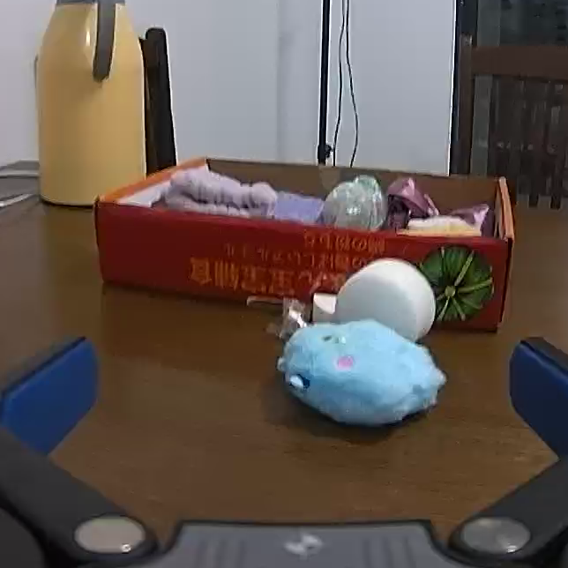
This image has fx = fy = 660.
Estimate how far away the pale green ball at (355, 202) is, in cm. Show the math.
Real span ≈ 6.1 cm
Opposite edges: (324, 202), (387, 202)
Apparent span = 387 - 324 = 63 px
Distance = focal length · real span / apparent span = 660 · 6.1 / 63 = 63.9 cm
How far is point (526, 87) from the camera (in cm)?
144.3
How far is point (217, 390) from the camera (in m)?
0.370
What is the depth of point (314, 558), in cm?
5.2
